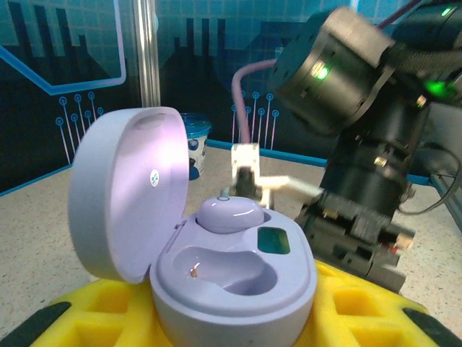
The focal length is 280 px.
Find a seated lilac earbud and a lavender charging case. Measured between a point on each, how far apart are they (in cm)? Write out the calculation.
Seated lilac earbud: pixel (224, 215), depth ≈ 7.9 cm
Lavender charging case: pixel (233, 285), depth ≈ 6.5 cm
Gap in the image plane ≈ 1.5 cm
Depth gap = 7.9 − 6.5 = 1.4 cm
Distance = √(gap in the image plane² + depth gap²) = √(1.5² + 1.4²) = 2.1 cm
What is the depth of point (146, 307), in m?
0.060
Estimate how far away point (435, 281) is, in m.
0.328
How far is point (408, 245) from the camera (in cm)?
16.4
